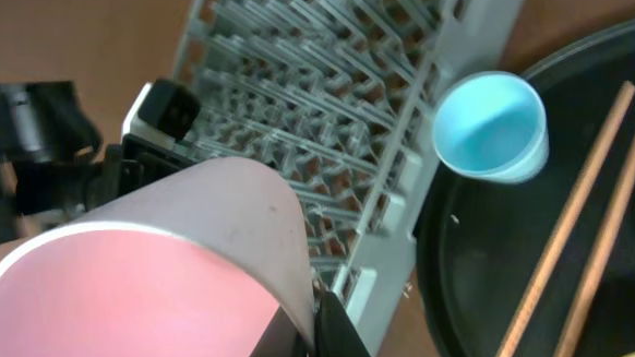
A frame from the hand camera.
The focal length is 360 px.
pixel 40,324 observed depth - 9.0 centimeters
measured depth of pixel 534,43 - 32.8 centimeters
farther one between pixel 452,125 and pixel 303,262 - Pixel 452,125
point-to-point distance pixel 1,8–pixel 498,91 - 81.0 centimeters
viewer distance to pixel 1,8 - 61.2 centimeters
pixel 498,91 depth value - 27.7 centimeters
